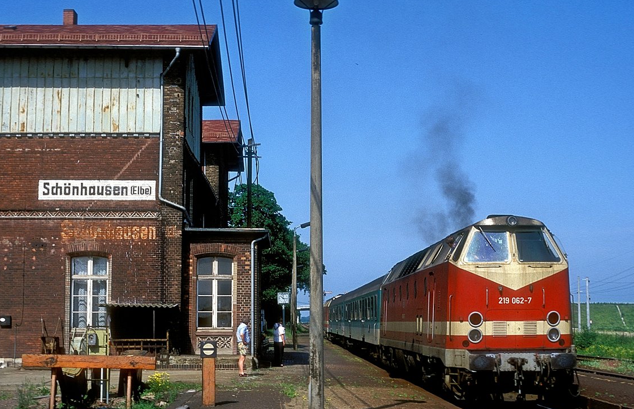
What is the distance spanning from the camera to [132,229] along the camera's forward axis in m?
23.0

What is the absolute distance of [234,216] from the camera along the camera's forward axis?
59.7 metres

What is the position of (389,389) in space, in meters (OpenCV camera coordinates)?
(1.59, 4.04, 17.45)

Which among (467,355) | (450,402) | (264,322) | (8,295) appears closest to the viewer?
(467,355)

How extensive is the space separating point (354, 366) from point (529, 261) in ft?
46.5

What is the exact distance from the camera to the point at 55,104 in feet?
76.7

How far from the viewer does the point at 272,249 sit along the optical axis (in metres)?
58.3

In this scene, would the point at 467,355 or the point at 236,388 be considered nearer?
the point at 467,355

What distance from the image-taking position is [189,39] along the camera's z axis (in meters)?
23.3

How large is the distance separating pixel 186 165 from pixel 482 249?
43.4ft

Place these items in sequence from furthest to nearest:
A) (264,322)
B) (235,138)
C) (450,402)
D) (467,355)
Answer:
(264,322), (235,138), (450,402), (467,355)

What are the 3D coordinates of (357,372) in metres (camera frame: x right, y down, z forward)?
(1.18, 4.89, 23.30)

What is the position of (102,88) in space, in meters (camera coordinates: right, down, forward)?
(-6.27, -3.38, 23.48)

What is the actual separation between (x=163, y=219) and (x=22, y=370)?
5.56m

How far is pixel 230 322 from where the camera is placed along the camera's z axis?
2379 cm

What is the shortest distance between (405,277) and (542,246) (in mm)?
5434

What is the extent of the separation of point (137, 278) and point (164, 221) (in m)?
1.79

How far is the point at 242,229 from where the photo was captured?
2361 cm

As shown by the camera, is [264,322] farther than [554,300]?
Yes

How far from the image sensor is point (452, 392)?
47.1 ft

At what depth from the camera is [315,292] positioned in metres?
11.4

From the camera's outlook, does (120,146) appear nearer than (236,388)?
No

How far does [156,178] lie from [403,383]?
9305 mm
